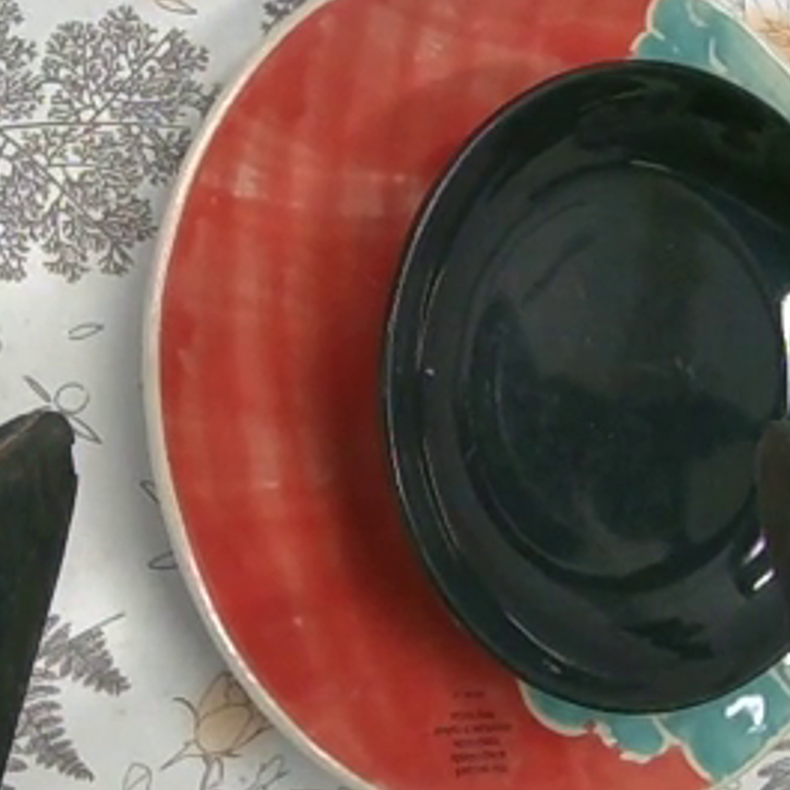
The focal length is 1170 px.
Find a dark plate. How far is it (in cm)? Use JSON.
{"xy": [636, 281], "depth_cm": 28.4}
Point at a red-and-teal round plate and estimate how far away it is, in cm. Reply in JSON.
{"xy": [317, 159], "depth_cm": 26.6}
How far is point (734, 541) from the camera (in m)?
0.29
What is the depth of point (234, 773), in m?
0.26
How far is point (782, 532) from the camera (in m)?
0.14
